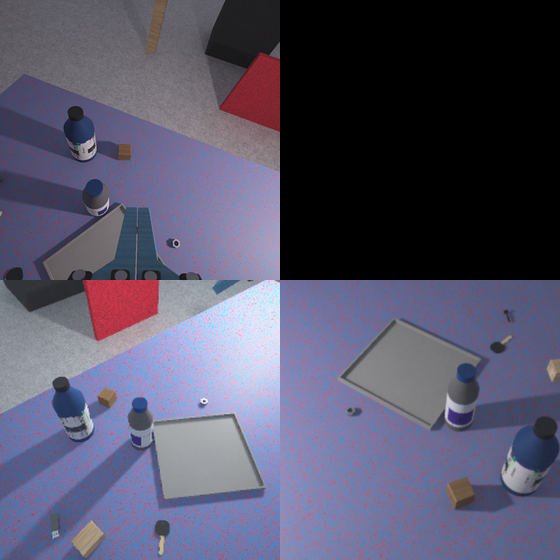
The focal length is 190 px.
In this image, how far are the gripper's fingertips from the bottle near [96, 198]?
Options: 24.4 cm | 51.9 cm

24.4 cm

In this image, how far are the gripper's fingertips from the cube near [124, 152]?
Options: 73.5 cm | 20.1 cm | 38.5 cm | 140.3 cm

38.5 cm

